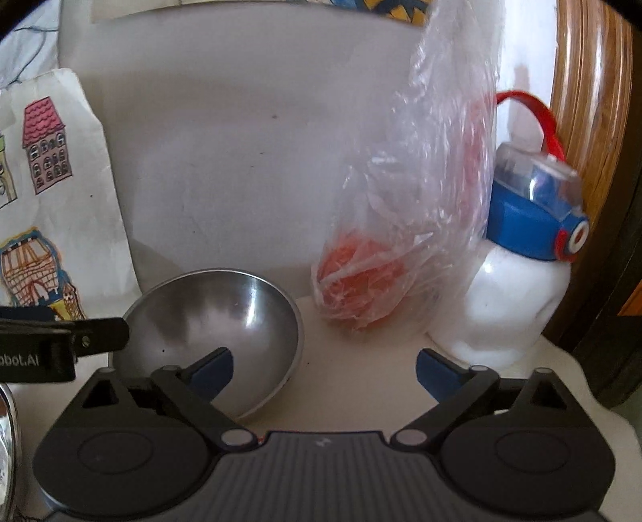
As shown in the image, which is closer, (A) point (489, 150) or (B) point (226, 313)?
(A) point (489, 150)

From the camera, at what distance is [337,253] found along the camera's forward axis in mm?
211

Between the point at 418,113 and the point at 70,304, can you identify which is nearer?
the point at 418,113

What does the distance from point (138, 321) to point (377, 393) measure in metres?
0.173

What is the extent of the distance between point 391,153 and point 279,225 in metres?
0.103

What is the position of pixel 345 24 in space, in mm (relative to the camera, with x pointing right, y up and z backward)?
(14, 173, -146)

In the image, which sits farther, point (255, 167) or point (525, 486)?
point (255, 167)

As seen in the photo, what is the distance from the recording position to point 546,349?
21.1cm

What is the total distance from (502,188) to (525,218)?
22 mm

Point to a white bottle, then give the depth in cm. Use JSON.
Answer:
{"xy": [510, 309], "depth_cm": 16.2}

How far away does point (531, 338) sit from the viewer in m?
0.183

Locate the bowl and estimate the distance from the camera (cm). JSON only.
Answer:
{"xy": [213, 325], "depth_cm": 20.3}

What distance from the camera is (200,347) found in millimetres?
197

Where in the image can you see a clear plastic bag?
[405,225]

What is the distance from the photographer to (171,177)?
170 millimetres

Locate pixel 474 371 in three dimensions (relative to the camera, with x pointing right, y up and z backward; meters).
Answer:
(0.050, -0.031, -0.087)

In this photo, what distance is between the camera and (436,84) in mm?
121

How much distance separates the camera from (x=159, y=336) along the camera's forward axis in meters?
0.182

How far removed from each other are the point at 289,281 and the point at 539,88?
0.300 m

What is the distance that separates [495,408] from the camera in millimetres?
74
